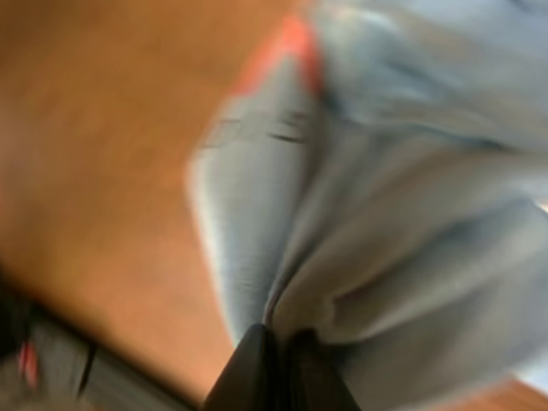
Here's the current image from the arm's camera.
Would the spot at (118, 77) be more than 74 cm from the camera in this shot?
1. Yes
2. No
2
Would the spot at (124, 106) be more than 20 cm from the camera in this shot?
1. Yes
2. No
1
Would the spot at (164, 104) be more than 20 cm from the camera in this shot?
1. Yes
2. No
1
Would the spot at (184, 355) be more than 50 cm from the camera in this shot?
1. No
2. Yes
1
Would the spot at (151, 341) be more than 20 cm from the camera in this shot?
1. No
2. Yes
2
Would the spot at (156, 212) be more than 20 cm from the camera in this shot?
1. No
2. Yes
2
